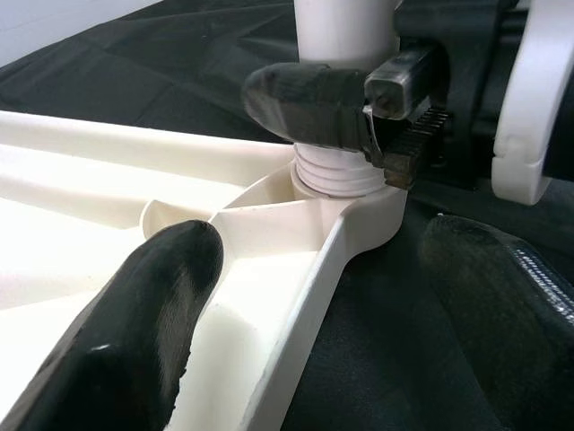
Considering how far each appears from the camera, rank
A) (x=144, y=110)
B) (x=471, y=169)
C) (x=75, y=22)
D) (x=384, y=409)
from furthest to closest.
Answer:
(x=75, y=22) > (x=144, y=110) > (x=384, y=409) > (x=471, y=169)

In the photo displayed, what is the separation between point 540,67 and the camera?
7.1 centimetres

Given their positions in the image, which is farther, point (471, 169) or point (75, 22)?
point (75, 22)

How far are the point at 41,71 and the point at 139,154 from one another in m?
0.345

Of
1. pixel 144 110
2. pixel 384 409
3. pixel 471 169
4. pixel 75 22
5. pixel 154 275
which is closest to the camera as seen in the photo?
pixel 154 275

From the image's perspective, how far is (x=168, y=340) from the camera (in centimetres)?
6.8

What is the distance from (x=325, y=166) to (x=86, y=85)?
0.350 metres

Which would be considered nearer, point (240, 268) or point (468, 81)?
point (468, 81)

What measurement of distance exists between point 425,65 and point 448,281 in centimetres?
5.0

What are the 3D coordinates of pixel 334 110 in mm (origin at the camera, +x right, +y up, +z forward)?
(12, 29, 102)

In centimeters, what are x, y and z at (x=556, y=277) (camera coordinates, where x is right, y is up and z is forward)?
(4.4, -1.0, 6.0)

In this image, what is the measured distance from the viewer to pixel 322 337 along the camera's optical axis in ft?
0.476

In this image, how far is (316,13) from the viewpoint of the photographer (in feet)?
0.341

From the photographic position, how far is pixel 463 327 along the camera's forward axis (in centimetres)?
7.8

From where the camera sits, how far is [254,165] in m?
0.173

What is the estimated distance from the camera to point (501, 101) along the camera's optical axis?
81mm

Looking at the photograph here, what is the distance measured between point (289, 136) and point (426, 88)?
4.9 centimetres

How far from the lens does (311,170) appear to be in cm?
13.5

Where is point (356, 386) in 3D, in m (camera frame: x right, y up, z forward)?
(0.023, -0.062, 0.131)

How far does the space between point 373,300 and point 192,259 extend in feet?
0.319

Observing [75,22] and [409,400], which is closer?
[409,400]

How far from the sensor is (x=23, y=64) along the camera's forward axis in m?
0.461

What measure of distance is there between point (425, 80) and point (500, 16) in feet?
0.061
